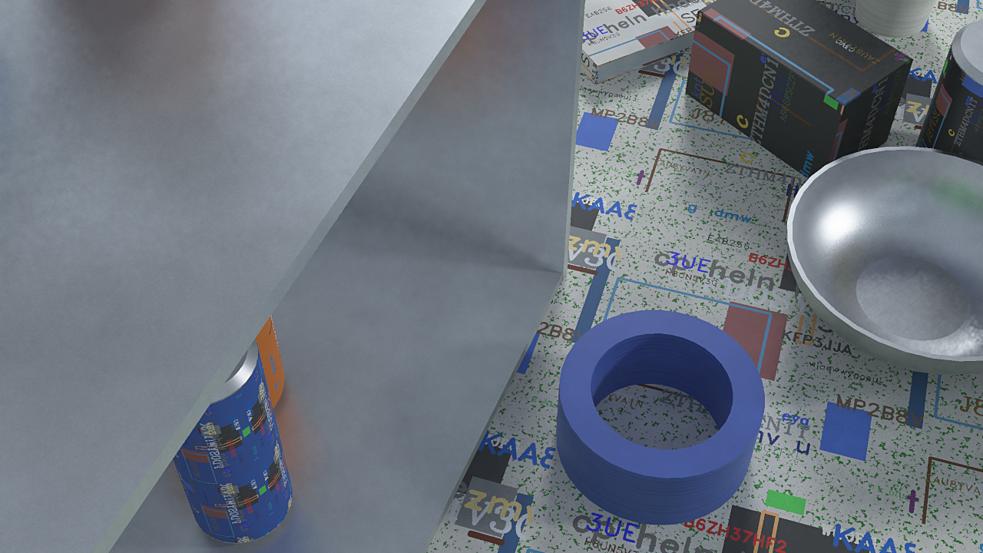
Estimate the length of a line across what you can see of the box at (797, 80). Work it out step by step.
Real size ≈ 15.2 cm
Endpoints: (697, 20), (888, 135)
Apparent size = √((888 − 697)² + (135 − 20)²) = 223 px
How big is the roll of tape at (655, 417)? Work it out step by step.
Real size ≈ 11.9 cm
Endpoints: (628, 519), (683, 314)
Apparent size = √((683 − 628)² + (519 − 314)²) = 212 px
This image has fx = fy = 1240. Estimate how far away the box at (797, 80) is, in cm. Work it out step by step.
Distance = focal length × real size ÷ apparent size = 1240 × 15.2 ÷ 223 = 84.5 cm
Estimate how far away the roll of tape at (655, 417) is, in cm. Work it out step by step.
Distance = focal length × real size ÷ apparent size = 1240 × 11.9 ÷ 212 = 69.6 cm
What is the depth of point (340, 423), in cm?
69.7
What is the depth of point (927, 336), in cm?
74.0
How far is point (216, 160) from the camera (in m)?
0.412
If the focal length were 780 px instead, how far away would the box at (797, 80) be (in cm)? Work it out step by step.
Distance = focal length × real size ÷ apparent size = 780 × 15.2 ÷ 223 = 53.2 cm
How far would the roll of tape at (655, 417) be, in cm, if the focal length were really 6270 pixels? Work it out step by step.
Distance = focal length × real size ÷ apparent size = 6270 × 11.9 ÷ 212 = 351.9 cm
